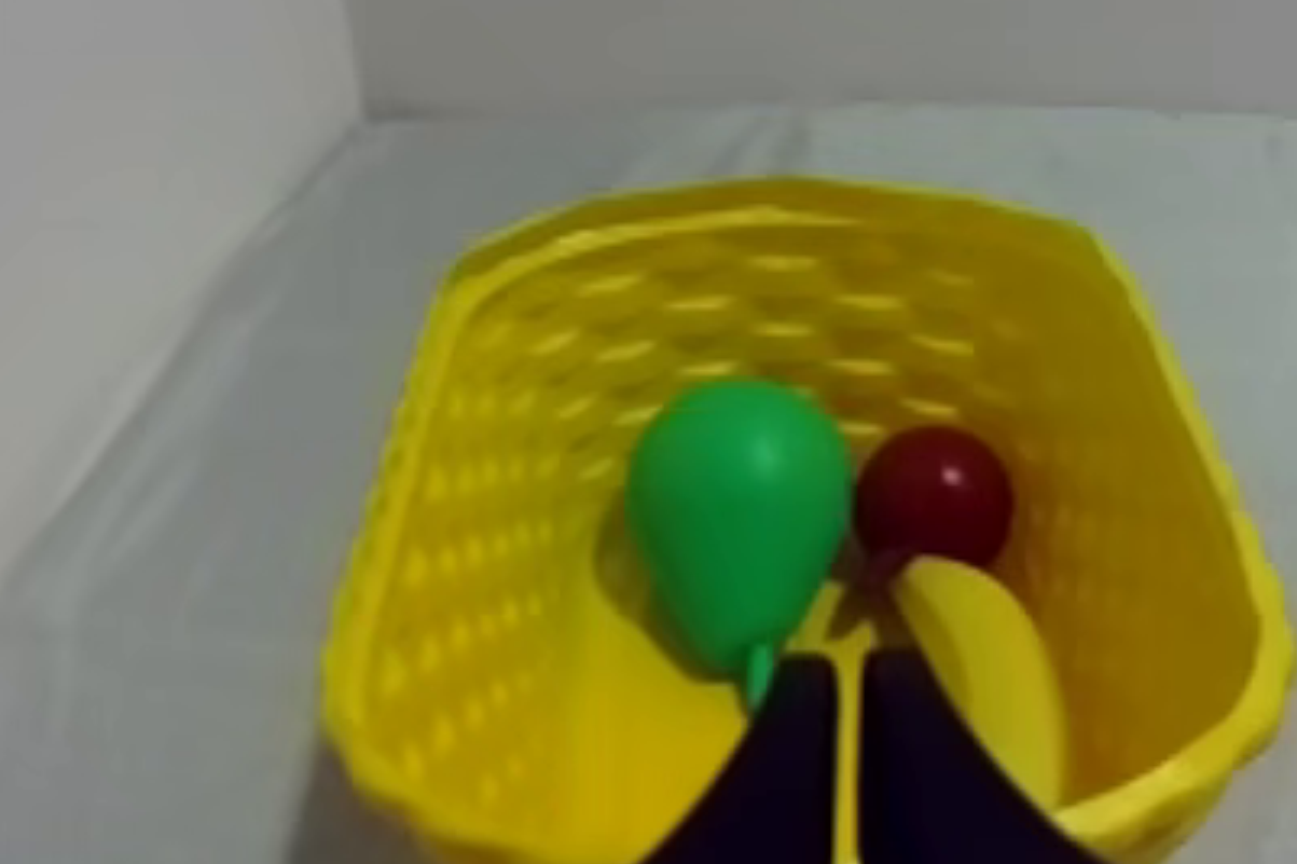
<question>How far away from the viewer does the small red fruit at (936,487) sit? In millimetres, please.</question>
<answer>364 mm</answer>
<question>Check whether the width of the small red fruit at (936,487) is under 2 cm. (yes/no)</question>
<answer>no</answer>
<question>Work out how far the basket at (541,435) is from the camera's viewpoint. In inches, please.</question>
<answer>14.8 in</answer>
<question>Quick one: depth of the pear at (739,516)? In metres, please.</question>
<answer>0.339 m</answer>
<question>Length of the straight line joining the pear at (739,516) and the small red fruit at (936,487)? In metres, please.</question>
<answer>0.062 m</answer>
